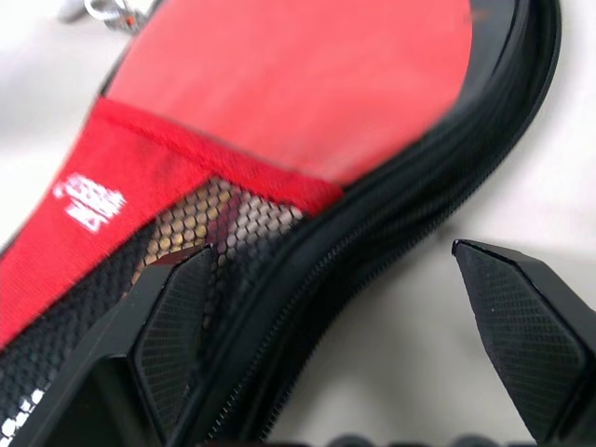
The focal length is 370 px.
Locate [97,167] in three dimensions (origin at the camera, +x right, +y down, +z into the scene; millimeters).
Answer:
(-72, -21, 134)

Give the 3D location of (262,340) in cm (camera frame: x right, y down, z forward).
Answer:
(-0.8, 3.0, 9.3)

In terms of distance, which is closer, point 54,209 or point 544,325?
point 544,325

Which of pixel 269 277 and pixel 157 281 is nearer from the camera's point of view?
pixel 157 281

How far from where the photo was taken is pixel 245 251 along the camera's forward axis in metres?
0.103

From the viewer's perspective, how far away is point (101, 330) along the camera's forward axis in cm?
6.2

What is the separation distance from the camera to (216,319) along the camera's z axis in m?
0.094

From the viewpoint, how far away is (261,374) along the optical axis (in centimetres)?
9.4

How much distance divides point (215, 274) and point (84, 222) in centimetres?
6.2

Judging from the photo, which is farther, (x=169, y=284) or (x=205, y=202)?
(x=205, y=202)

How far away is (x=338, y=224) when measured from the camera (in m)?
0.101

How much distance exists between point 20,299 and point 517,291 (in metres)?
0.145

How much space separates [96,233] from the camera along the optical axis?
0.121m

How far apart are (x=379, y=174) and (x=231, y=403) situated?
0.237 ft

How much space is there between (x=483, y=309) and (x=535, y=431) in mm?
28

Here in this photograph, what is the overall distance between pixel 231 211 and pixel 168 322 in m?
0.047

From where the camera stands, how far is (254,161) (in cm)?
11.5

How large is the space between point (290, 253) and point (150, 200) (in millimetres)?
53

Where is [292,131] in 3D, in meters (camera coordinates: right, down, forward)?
(0.000, -0.029, 0.118)

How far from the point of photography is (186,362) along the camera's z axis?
7.9 centimetres

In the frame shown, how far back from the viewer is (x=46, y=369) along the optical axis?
0.102m
